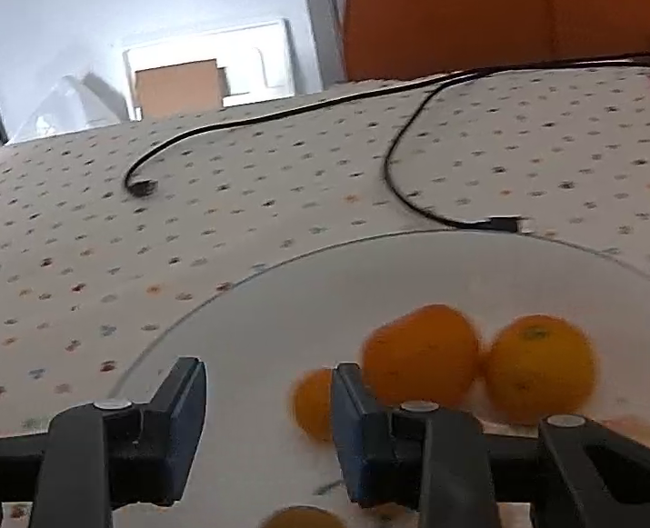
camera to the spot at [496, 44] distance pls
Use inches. 27.5
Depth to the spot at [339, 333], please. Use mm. 264
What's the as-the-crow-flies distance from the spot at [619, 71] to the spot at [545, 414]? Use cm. 39.1
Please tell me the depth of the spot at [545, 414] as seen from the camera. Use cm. 21.0
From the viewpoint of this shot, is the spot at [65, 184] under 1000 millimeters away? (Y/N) Y
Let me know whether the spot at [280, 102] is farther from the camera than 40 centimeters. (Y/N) Y
